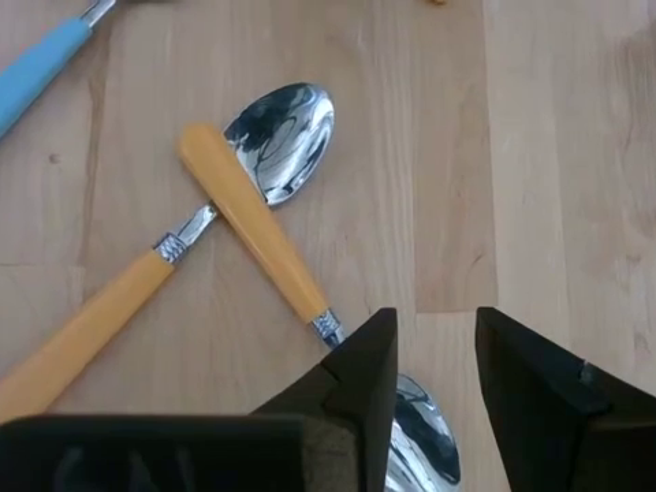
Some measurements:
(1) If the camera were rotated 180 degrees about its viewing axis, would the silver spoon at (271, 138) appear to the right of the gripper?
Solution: yes
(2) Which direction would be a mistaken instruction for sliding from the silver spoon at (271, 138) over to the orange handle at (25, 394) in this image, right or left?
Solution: right
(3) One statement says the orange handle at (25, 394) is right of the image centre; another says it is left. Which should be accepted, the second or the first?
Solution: the second
